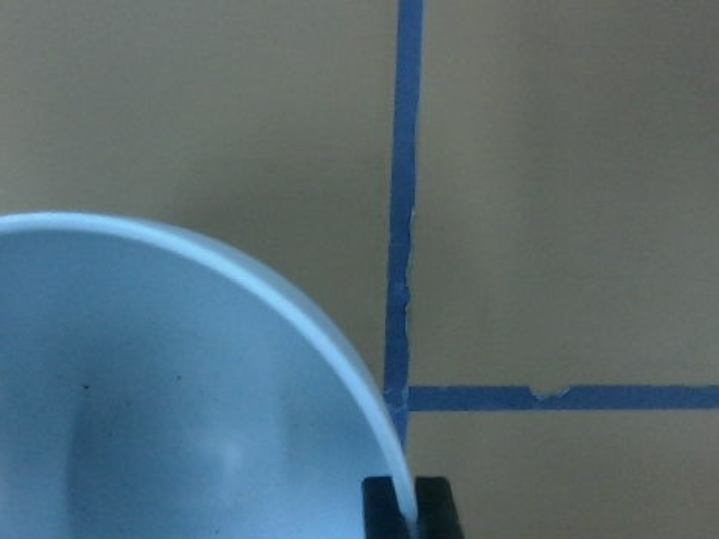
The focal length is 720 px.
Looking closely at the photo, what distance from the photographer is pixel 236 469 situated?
8.20 inches

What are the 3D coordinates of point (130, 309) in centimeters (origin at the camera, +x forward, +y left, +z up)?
(19.8, 6.3, -1.1)

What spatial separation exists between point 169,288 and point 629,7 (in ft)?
0.638

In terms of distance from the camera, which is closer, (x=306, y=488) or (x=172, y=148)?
(x=306, y=488)

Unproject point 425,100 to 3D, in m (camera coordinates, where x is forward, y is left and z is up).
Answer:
(0.255, -0.023, 0.060)

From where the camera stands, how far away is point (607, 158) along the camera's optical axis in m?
0.265

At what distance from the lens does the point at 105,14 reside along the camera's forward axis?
24.0 cm

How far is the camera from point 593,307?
266mm

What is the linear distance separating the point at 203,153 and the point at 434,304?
0.317 feet

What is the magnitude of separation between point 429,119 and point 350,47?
0.123ft

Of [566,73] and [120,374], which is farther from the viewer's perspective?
[566,73]

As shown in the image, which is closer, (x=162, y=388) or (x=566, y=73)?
(x=162, y=388)

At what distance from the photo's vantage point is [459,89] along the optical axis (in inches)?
10.12

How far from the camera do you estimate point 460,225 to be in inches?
10.19

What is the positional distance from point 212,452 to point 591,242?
0.153m

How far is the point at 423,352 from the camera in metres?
0.258

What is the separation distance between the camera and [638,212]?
26.8 centimetres

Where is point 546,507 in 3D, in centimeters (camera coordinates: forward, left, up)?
(26.7, -6.9, -8.7)

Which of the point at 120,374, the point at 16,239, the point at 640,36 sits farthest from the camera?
the point at 640,36

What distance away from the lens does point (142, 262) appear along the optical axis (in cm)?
19.1

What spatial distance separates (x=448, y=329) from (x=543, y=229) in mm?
50

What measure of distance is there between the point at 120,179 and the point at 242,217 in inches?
1.67

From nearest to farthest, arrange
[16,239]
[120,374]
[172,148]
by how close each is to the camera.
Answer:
1. [16,239]
2. [120,374]
3. [172,148]
